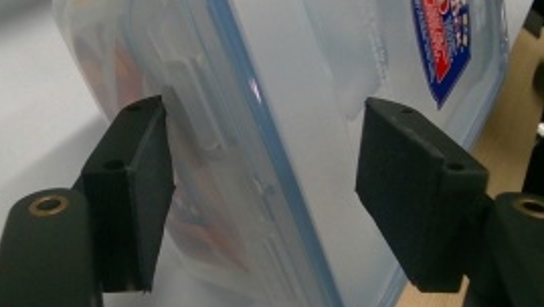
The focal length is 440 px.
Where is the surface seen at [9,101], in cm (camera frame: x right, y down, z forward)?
(-9.9, -1.9, 15.6)

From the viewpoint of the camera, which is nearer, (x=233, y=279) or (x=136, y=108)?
(x=136, y=108)

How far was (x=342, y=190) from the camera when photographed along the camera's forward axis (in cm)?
12.2

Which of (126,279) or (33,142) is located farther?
(33,142)

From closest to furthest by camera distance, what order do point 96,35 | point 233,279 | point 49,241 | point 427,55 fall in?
point 49,241, point 96,35, point 233,279, point 427,55

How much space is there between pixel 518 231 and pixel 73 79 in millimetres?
162

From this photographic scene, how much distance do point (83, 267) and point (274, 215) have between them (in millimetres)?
52

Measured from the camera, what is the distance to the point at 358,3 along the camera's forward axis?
137mm

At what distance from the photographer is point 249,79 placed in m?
0.087

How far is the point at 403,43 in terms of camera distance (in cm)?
15.9

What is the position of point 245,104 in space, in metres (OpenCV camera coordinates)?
(-0.005, -0.010, 0.088)

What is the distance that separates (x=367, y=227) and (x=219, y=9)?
82mm

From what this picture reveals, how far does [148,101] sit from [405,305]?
154mm

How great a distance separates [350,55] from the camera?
13.6 centimetres

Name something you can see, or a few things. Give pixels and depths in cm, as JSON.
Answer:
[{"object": "lidded container", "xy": [314, 53], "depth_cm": 12.3}]

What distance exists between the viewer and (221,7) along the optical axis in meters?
0.081

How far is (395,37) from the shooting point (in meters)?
0.154

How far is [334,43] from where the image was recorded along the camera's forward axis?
0.130 meters
